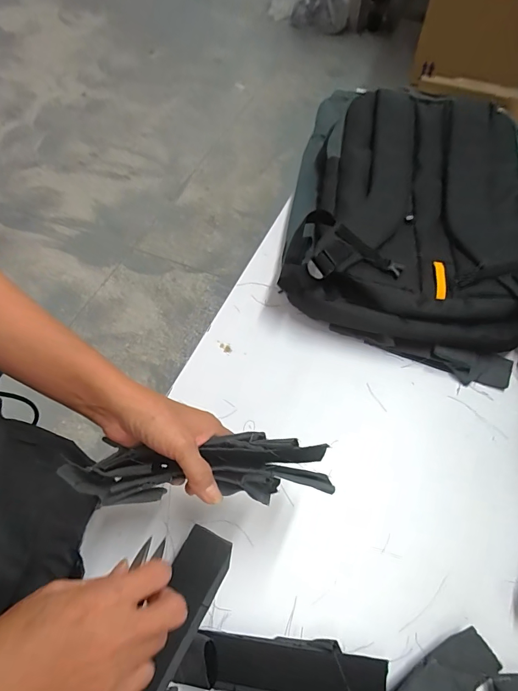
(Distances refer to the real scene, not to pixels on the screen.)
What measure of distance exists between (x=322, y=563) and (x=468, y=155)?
654 millimetres

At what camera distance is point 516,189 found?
644mm

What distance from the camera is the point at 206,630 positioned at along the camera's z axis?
1.087 feet

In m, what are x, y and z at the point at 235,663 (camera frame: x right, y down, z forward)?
(-0.021, 0.283, 0.310)

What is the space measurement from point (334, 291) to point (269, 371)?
13.0 cm

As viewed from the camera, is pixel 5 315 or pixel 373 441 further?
pixel 373 441

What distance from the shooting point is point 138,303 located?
1717 millimetres

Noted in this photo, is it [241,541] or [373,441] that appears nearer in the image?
[241,541]

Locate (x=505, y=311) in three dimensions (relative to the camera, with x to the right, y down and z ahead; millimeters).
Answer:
(308, -36, 515)

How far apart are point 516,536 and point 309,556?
8.93 inches

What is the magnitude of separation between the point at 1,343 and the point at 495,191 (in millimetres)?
673

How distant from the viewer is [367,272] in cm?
53.3

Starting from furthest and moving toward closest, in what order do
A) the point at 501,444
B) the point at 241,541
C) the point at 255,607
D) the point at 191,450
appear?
the point at 501,444 > the point at 241,541 > the point at 255,607 > the point at 191,450

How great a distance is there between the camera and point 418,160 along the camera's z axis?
0.70 m

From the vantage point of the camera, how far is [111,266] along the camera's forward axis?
6.210 feet

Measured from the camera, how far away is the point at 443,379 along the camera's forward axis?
52.3 centimetres

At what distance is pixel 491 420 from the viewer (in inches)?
19.19

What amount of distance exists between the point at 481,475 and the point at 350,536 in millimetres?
176

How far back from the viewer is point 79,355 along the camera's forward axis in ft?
0.98

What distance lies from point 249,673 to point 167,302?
1526mm

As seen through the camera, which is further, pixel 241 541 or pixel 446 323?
pixel 446 323

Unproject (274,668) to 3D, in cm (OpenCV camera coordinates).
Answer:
(1.4, 28.6, 30.8)

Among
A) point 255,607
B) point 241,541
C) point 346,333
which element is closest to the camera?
point 255,607
